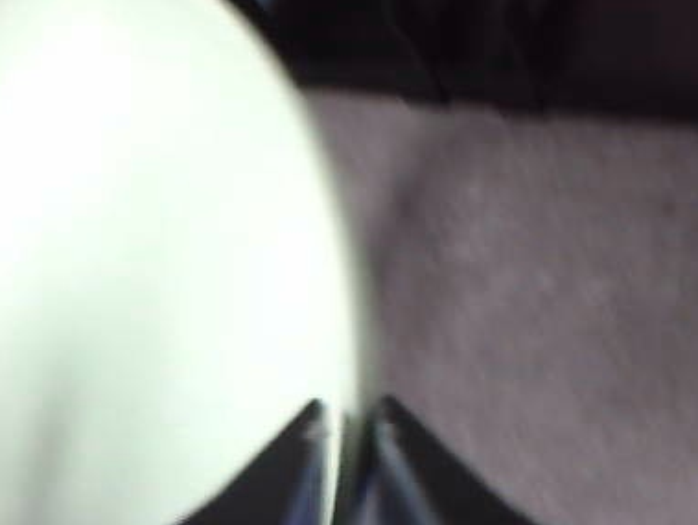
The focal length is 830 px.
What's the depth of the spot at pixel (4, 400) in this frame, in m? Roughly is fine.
0.19 metres
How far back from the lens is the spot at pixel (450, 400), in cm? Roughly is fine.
37 centimetres
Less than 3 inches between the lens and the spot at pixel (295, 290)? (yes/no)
no
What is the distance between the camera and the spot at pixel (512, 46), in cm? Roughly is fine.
34 centimetres
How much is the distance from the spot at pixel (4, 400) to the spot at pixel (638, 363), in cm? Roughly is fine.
24 centimetres
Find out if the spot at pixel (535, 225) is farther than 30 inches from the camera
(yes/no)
no
